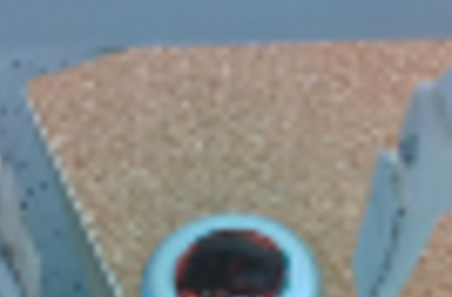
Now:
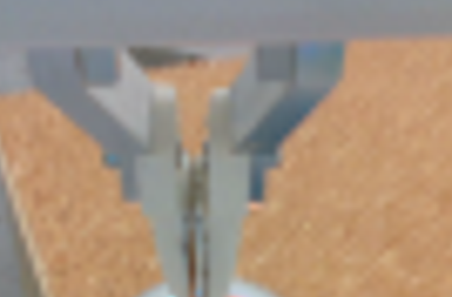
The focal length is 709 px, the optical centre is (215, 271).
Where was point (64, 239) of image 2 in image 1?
[104, 195]
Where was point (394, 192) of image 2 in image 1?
[393, 121]
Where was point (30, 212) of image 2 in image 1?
[73, 175]
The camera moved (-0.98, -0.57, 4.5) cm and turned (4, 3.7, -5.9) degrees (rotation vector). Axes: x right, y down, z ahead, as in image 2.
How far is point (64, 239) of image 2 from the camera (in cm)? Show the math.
In image 1: (104, 195)
Lens distortion: small
With the camera's turn undone = (104, 195) rotated by (-4, -3.7, 5.9) degrees = (63, 231)
Disparity in y = 231 - 239 = -8 px, too small to triangulate
Estimated depth ≈ 30.0 cm
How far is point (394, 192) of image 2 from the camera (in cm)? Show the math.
In image 1: (393, 121)
Lens distortion: small
With the camera's turn undone = (393, 121) rotated by (-4, -3.7, 5.9) degrees = (355, 190)
Disparity in x = 355 - 394 = -39 px
Pixels from centre = 355 - 215 = 140 px
Depth = (focal length * move right - pixels from centre * move ahead) / disparity = (709 * (-0.98) - 140 * 4.5) / (-39) = (-694.82 - 630) / (-39) = -1324.82 / (-39) = 34.0 cm
